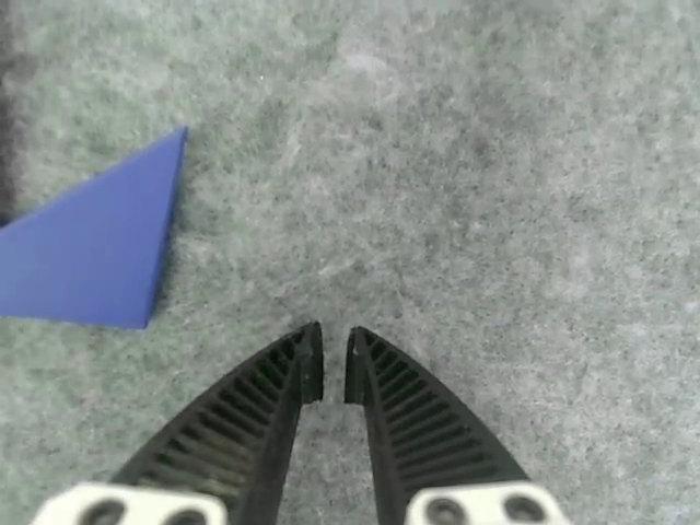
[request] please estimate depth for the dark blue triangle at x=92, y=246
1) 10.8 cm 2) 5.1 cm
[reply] 1
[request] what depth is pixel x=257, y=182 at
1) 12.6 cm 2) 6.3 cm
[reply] 1
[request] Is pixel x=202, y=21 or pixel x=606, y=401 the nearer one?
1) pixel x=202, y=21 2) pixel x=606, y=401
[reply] 1
